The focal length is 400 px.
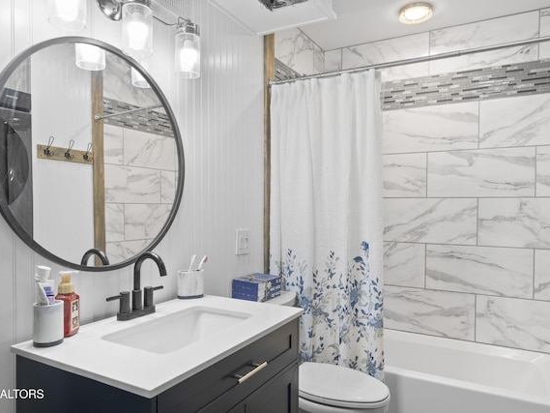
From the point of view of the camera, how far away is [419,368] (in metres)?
2.64

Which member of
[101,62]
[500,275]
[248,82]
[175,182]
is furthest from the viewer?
[500,275]

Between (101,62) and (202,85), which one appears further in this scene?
(202,85)

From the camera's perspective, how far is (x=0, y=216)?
1.06 metres

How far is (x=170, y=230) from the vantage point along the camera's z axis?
1.63 metres

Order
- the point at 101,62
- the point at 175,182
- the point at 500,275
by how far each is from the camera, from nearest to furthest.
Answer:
the point at 101,62 → the point at 175,182 → the point at 500,275

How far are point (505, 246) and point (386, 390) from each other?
1.37 metres

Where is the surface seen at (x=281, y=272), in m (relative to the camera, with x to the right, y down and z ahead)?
(0.04, 0.38, 2.27)

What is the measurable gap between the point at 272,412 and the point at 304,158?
4.19 feet

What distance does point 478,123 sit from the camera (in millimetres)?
2640

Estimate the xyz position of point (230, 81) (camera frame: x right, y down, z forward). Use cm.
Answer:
(-23, -64, 204)

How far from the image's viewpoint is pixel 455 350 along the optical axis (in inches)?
101

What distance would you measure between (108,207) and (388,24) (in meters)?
2.26

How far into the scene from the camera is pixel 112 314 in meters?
1.38

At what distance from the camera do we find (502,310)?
2.58 m

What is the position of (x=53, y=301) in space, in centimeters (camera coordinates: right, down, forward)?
(-60, 26, 106)

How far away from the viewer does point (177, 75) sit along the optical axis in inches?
64.0

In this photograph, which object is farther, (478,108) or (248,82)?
(478,108)

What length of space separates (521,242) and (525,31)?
4.40 ft

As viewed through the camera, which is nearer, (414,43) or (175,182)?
(175,182)

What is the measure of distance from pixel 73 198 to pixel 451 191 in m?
2.36

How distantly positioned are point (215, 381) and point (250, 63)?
5.64ft

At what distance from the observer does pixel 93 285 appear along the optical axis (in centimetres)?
131
